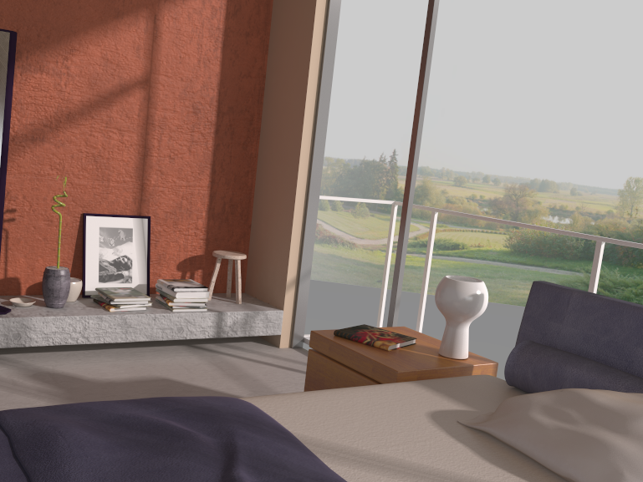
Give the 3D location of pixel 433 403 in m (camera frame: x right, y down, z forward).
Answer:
(0.38, 0.55, 2.51)

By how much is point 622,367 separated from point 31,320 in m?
3.14

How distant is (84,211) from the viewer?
191 inches

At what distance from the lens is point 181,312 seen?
4.72 meters

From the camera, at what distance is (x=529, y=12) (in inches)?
825

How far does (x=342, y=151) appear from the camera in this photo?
2184 cm

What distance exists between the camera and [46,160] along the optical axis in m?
4.66

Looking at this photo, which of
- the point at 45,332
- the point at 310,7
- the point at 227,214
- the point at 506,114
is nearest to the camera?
the point at 45,332

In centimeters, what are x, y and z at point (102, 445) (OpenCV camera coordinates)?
(-53, 50, 178)

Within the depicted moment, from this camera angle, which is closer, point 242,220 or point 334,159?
point 242,220

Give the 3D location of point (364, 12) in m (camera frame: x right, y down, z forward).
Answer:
(1.23, -6.49, 21.38)

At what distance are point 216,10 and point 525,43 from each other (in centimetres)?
1759

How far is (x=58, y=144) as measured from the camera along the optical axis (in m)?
4.69

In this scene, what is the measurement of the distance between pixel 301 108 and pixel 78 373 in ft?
7.36

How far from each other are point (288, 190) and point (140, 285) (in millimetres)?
1211

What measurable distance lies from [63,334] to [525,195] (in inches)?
738

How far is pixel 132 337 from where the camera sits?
14.9 feet

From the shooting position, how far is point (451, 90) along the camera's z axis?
841 inches

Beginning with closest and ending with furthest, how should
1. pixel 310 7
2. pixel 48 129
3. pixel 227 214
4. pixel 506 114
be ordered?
pixel 48 129
pixel 310 7
pixel 227 214
pixel 506 114

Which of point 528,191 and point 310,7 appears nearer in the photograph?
point 310,7

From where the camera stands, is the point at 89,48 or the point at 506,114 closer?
the point at 89,48

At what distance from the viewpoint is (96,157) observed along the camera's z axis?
4.83 m

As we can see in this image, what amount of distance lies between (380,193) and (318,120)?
16.9 m
